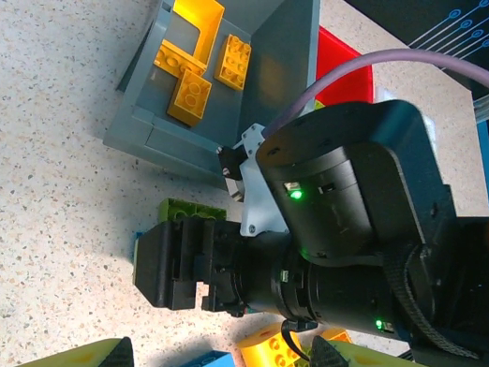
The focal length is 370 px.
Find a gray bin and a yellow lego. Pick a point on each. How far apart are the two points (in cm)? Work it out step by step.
Gray bin: at (279, 28), depth ≈ 40.4 cm
Yellow lego: at (233, 58), depth ≈ 41.3 cm
Difference in the image plane ≈ 5.9 cm
Depth difference = 41.3 − 40.4 = 0.9 cm
Straight-line distance = √(difference in the image plane² + depth difference²) = √(5.9² + 0.9²) = 6.0 cm
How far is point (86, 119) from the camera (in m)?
0.334
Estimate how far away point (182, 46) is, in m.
0.405
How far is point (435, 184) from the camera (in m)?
0.156
